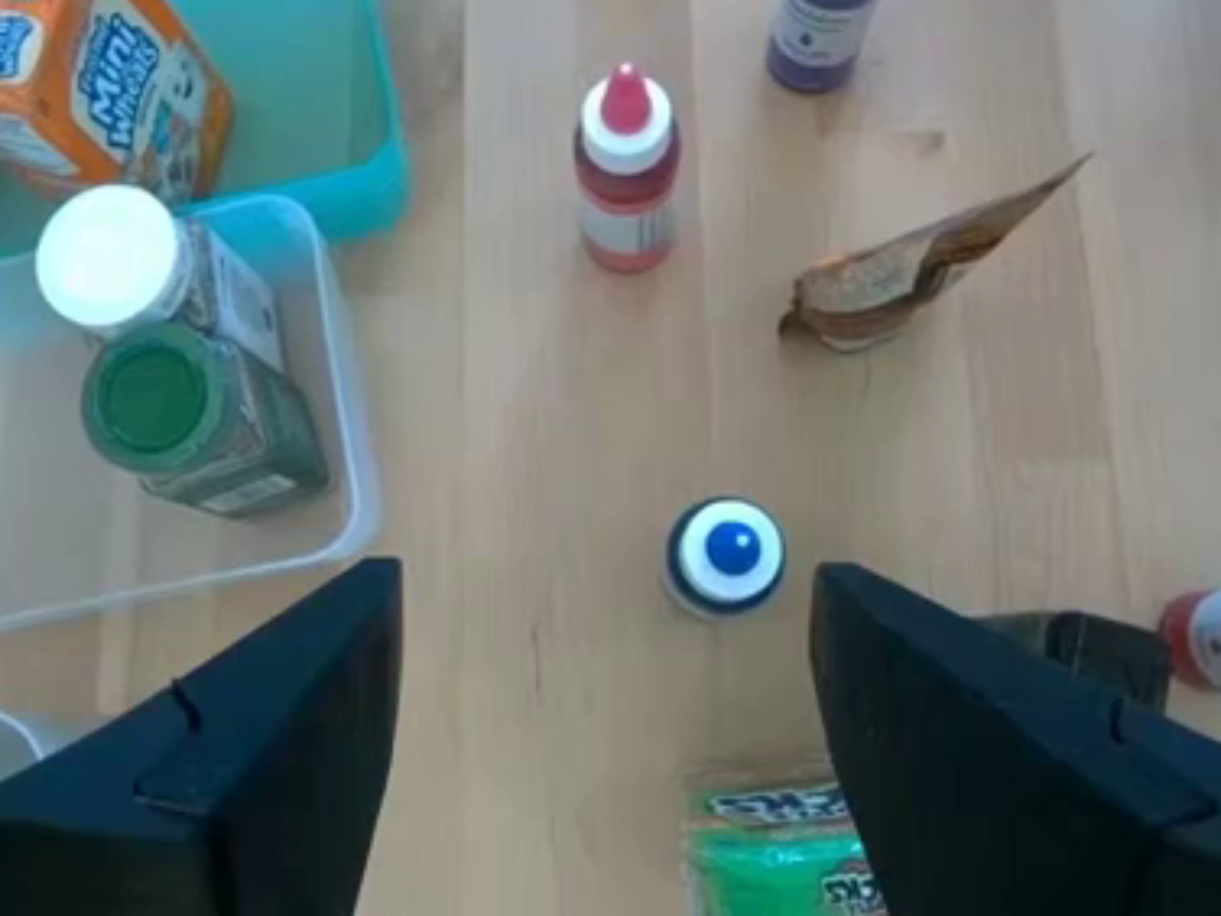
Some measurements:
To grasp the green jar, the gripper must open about 51 millimetres.
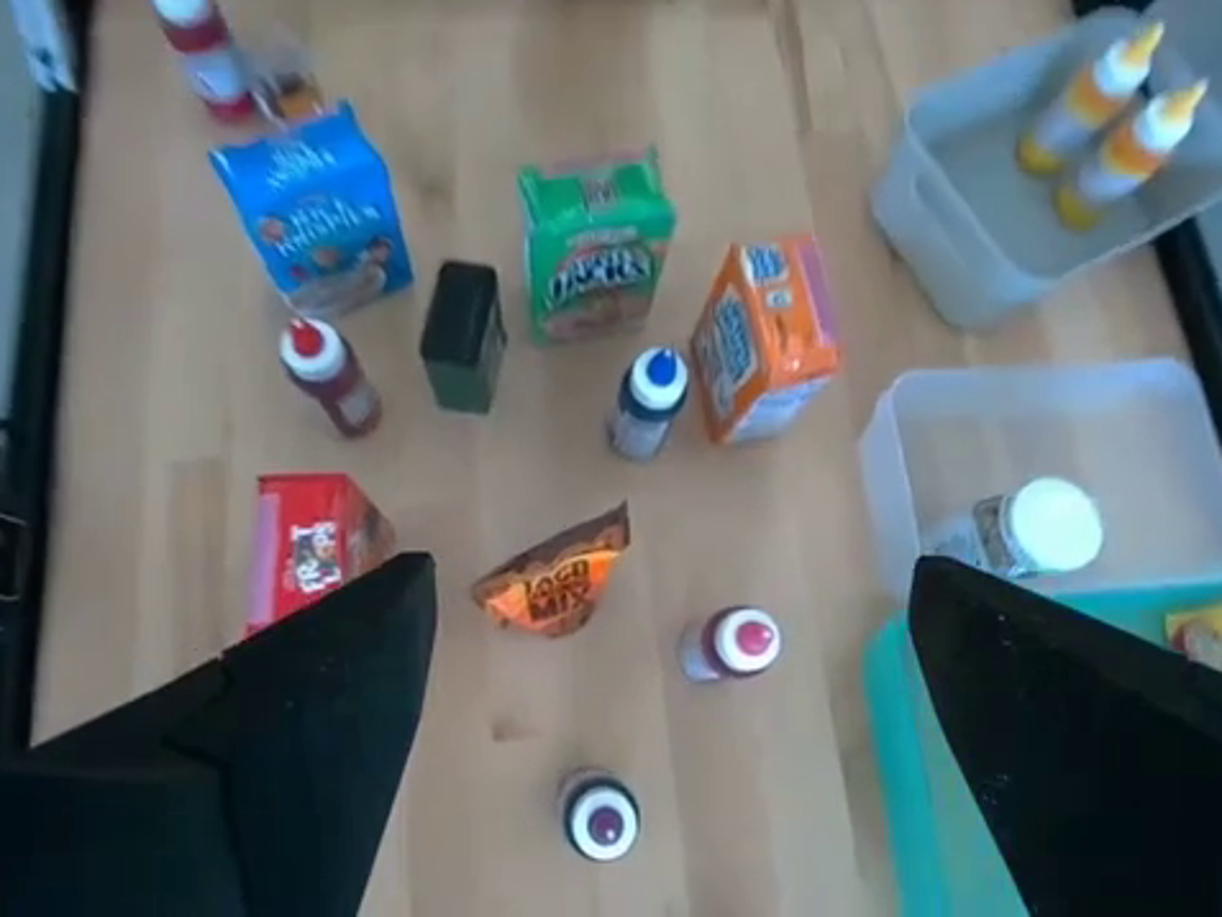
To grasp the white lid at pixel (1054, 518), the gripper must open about 45 millimetres.
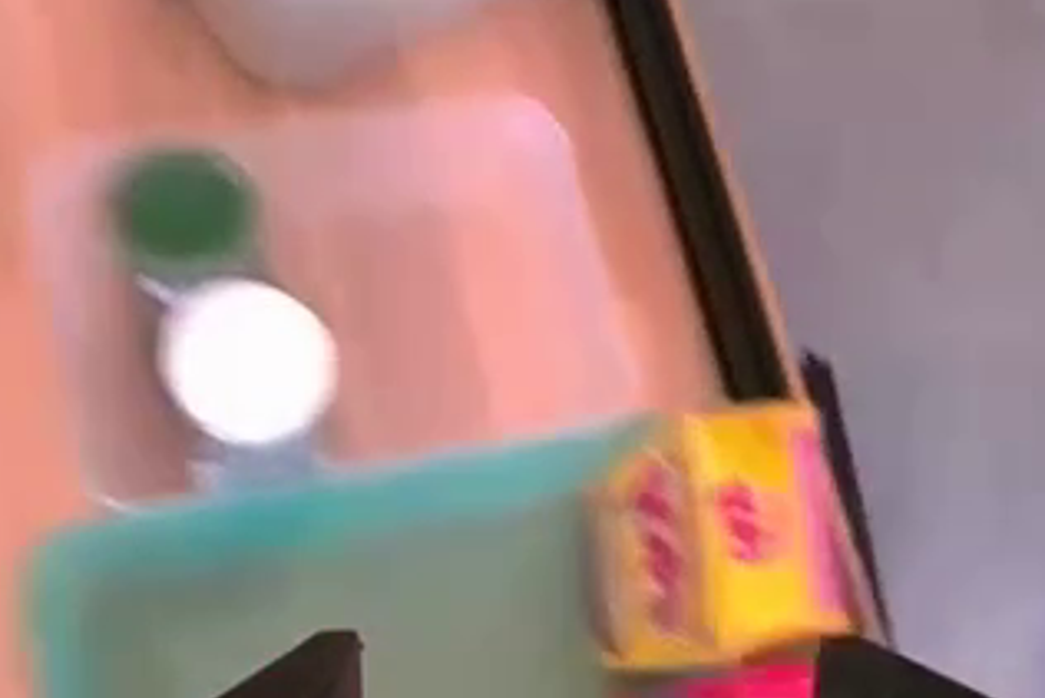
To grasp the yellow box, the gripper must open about 71 millimetres.
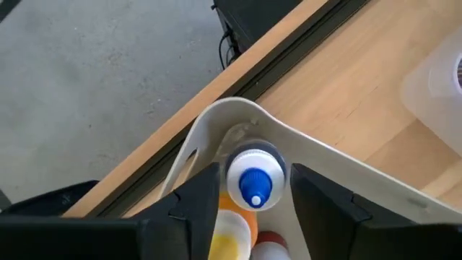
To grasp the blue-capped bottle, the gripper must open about 26 millimetres.
